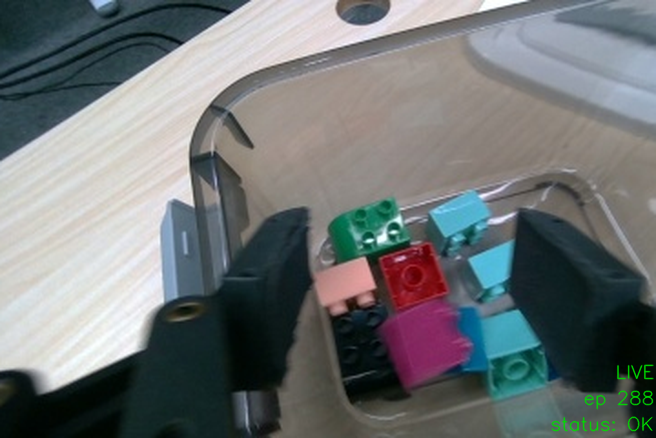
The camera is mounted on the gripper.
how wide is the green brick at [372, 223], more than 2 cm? Yes.
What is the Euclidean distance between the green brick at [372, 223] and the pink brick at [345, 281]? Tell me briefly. Looks like 4.2 cm.
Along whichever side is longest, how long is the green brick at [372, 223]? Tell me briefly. It's about 4.6 cm long.
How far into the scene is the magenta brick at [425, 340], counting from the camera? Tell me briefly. I'd estimate 20.1 cm.
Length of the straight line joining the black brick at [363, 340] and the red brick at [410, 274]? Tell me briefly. Roughly 4.5 cm in a straight line.
